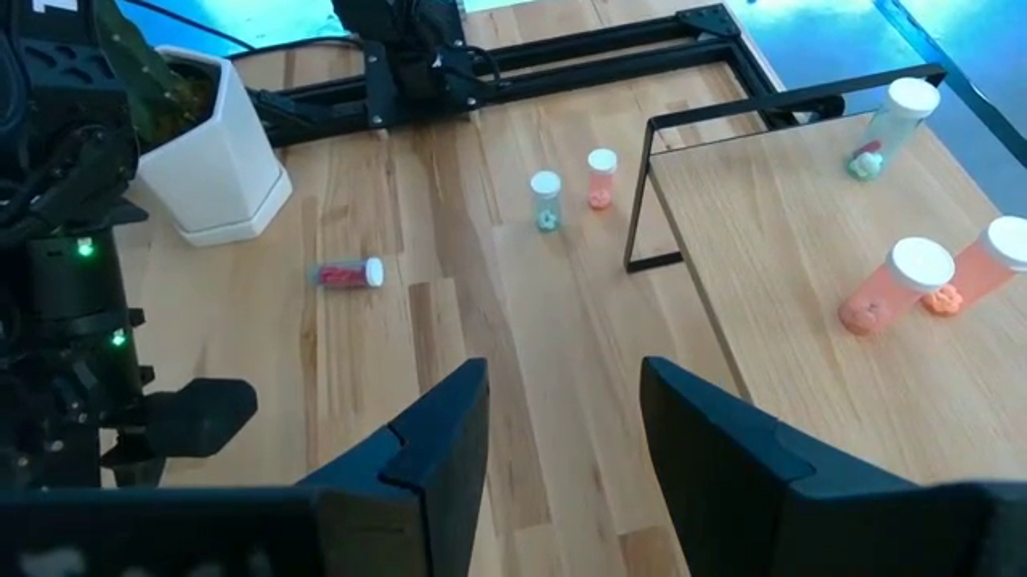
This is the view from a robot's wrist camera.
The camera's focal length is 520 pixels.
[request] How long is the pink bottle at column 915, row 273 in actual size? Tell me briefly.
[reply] About 6.4 centimetres, I think.
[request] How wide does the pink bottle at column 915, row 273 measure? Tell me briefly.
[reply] Maybe 2.6 centimetres.
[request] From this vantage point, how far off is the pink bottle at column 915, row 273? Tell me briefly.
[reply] The camera is 23.9 centimetres from the pink bottle at column 915, row 273.
